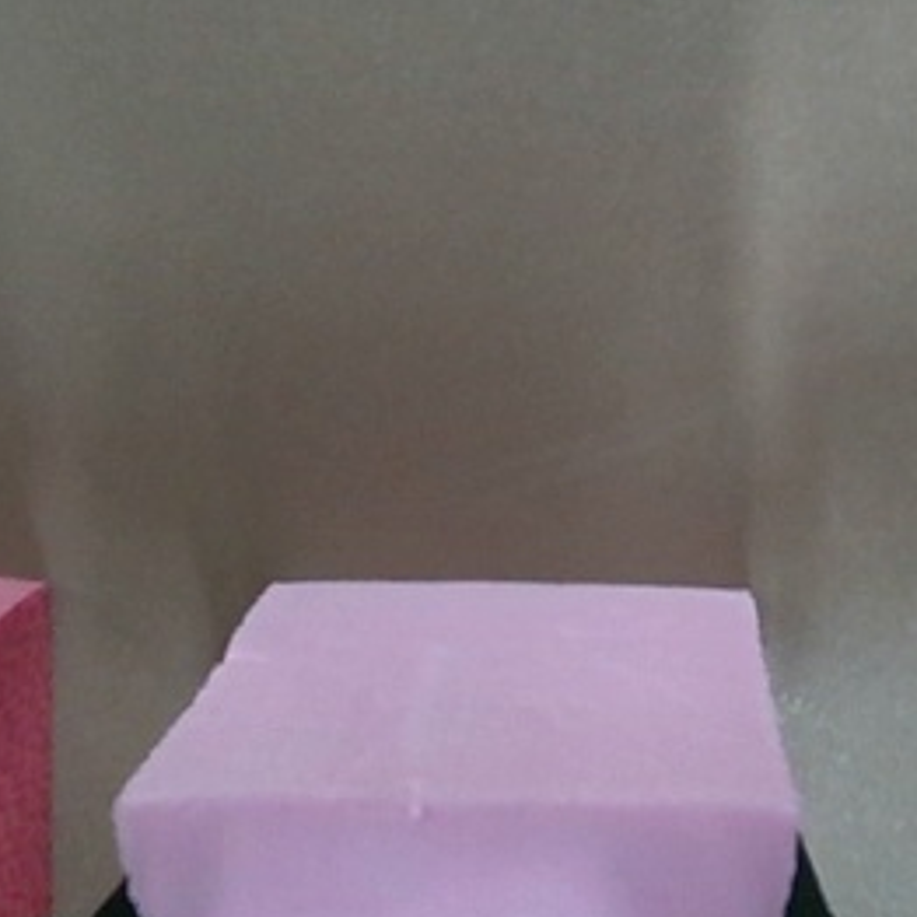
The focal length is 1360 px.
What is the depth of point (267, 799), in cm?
11.8
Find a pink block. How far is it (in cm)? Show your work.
Location: (456, 841)
Opposite edges: (138, 901), (782, 901)
Span in pixels = 782 − 138 = 644 px
Physical span ≈ 5.8 cm
Distance from the camera = focal length × physical span ÷ span in pixels = 1360 × 5.8 ÷ 644 = 12.2 cm
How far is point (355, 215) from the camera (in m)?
0.167
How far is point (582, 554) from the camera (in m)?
0.174
